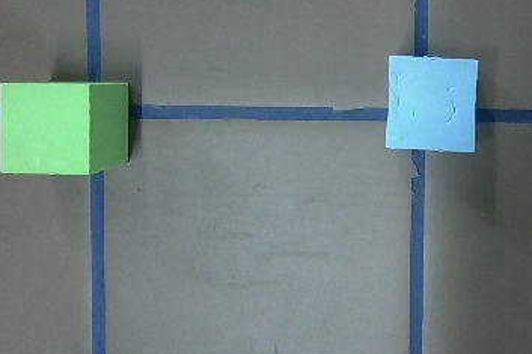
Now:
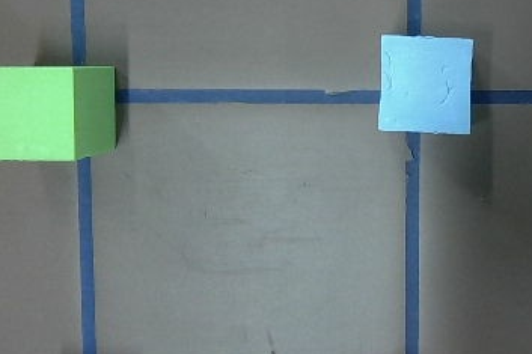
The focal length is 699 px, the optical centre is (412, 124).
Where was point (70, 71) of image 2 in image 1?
[85, 87]
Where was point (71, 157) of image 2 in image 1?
[85, 171]
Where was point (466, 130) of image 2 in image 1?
[470, 148]
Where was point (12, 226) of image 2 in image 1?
[26, 238]
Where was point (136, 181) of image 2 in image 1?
[148, 195]
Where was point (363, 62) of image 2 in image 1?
[371, 81]
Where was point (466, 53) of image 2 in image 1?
[471, 73]
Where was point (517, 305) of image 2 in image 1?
[520, 320]
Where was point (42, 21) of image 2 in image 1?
[59, 39]
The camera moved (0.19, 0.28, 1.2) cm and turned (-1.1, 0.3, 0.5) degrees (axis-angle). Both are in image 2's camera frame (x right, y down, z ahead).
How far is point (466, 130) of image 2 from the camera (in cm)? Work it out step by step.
Match in image 1: (470, 148)
Lens distortion: small
Without the rotation = (470, 148) rotated by (1.1, -0.3, -0.5) degrees = (466, 134)
Disparity in y = 134 - 130 = 4 px, too small to triangulate
Estimated depth: about 44.5 cm
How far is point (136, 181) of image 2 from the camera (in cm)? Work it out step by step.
Match in image 1: (148, 195)
Lens distortion: small
Without the rotation = (148, 195) rotated by (1.1, -0.3, -0.5) degrees = (145, 184)
Disparity in x = 145 - 136 = 9 px, too small to triangulate
Estimated depth: about 50.9 cm
